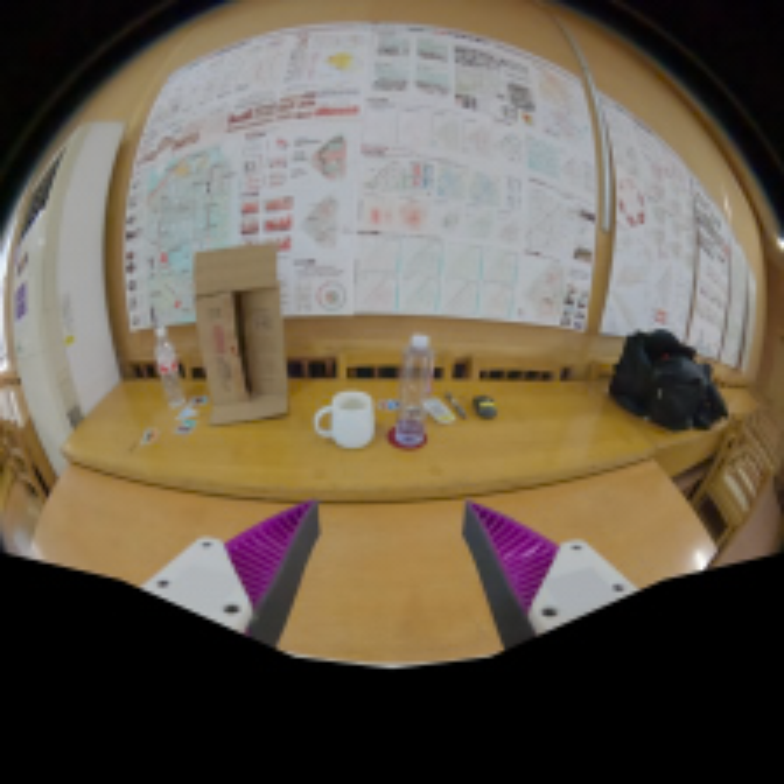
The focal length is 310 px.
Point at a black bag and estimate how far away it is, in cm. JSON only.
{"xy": [642, 379], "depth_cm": 73.8}
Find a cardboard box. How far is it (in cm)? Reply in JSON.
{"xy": [239, 292], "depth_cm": 66.5}
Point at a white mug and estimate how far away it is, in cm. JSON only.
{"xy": [351, 414], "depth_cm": 58.4}
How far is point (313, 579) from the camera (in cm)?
40.5
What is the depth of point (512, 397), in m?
0.879
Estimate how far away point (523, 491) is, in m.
0.590
